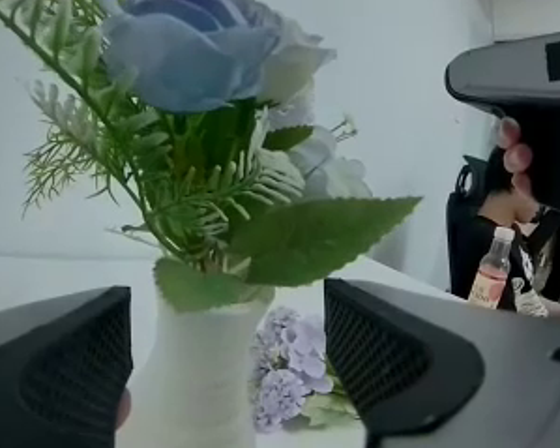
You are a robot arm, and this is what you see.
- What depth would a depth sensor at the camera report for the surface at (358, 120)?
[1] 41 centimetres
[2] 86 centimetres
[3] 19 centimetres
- [2] 86 centimetres
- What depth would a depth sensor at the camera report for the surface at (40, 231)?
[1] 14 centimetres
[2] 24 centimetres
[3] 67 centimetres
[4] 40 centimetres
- [4] 40 centimetres
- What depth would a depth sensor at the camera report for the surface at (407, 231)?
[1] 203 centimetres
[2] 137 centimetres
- [2] 137 centimetres
